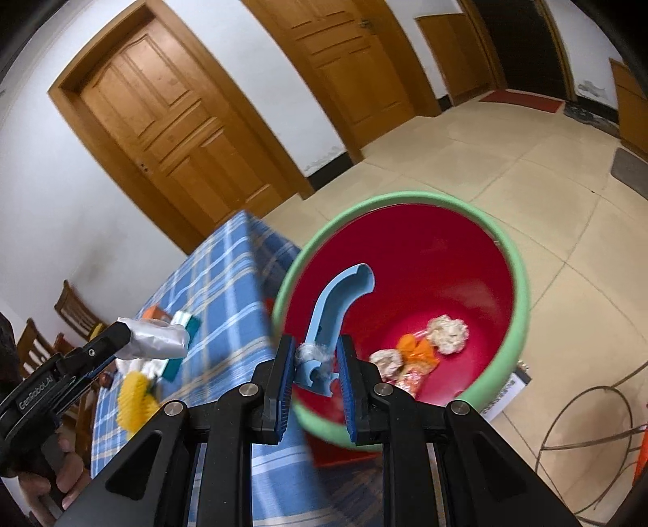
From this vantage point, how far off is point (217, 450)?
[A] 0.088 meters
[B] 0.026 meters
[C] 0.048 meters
C
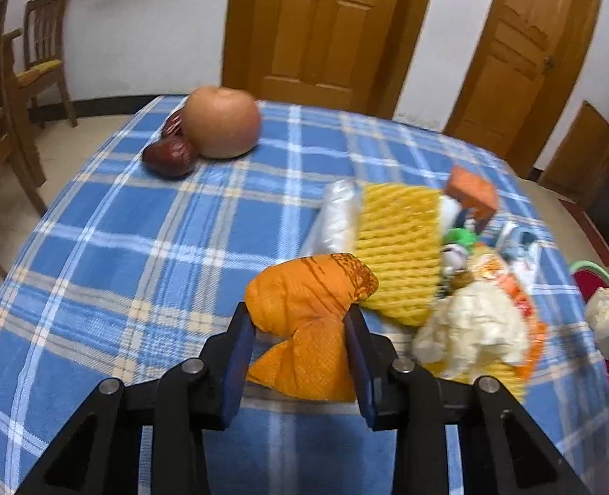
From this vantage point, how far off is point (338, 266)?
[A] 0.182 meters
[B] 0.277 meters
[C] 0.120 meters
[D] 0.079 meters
C
